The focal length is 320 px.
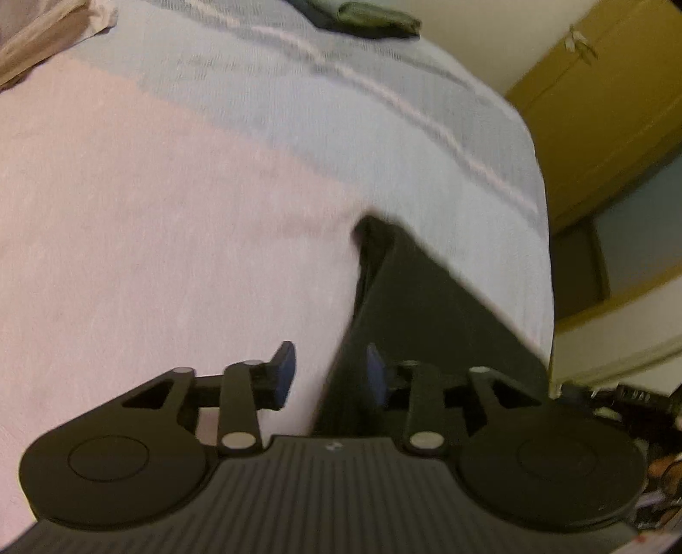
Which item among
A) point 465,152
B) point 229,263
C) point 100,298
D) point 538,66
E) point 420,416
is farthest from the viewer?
point 538,66

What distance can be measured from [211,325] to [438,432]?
188 millimetres

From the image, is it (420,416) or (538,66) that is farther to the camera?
(538,66)

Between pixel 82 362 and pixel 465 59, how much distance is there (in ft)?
5.93

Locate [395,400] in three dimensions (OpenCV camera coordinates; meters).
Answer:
(0.018, 0.041, 0.099)

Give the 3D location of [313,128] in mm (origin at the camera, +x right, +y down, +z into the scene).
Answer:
(-31, -169, 338)

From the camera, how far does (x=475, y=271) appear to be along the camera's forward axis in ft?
1.15

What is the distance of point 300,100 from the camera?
352 mm

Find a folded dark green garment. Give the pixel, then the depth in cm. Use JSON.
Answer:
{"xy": [367, 17], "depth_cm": 47.5}

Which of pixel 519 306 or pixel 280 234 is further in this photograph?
pixel 519 306

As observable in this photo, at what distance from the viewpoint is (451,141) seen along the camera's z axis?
0.46 metres

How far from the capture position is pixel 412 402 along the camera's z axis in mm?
78

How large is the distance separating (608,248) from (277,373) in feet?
7.69

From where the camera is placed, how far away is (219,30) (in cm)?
36.3

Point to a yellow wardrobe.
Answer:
(600, 106)

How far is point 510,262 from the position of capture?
39.1 cm

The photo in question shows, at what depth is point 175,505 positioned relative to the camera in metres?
0.04

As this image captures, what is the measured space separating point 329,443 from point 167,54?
0.47 m

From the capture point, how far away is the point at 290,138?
0.32m
